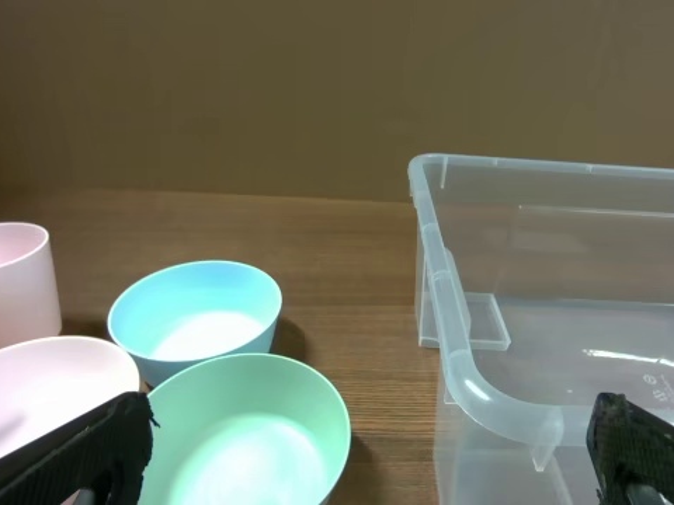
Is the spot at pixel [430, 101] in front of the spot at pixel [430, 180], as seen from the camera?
nope
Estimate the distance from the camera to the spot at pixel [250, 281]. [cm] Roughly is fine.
39 centimetres
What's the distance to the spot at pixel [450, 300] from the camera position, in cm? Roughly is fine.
19 centimetres
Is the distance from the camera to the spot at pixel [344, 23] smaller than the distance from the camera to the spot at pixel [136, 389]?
nope
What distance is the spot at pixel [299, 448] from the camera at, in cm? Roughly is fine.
28 centimetres
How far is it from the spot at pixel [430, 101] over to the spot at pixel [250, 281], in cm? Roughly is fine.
32 centimetres
